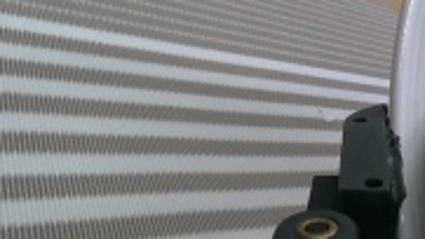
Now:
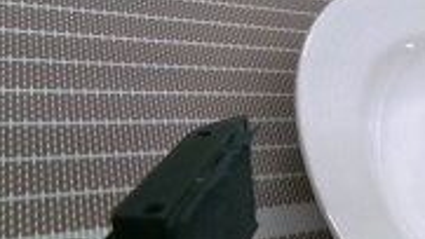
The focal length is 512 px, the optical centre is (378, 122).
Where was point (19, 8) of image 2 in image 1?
out of view
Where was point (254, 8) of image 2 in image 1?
out of view
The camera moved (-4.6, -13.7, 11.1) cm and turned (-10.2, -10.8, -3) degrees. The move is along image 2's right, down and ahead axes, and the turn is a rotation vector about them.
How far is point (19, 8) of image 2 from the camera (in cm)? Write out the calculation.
In image 1: out of view, so can't triangulate
Depth by eye: about 17.7 cm
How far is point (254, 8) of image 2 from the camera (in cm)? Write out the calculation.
In image 1: out of view, so can't triangulate
Depth by eye: about 23.8 cm
